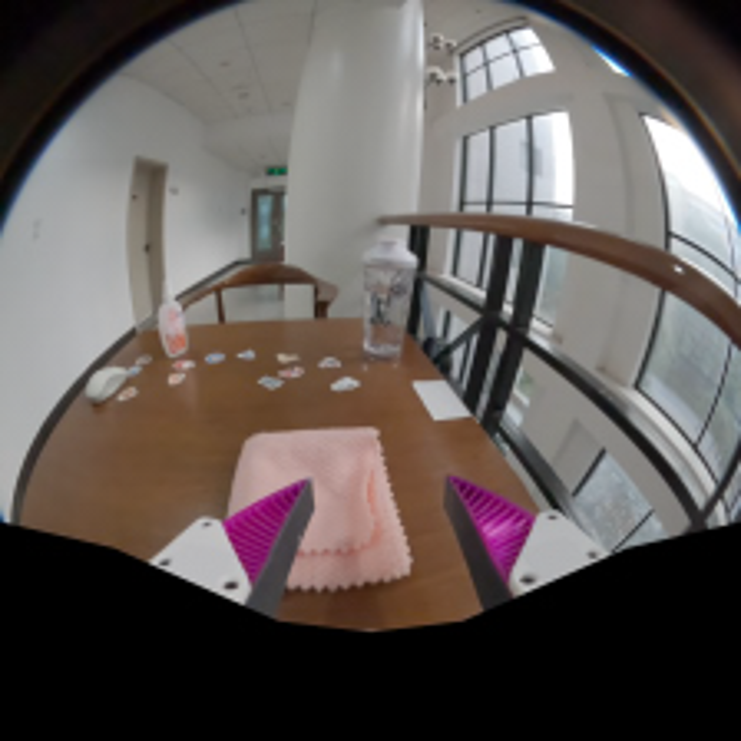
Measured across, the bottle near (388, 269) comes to 7cm.
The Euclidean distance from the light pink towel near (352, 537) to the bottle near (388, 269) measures 37cm.
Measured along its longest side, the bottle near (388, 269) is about 20cm.
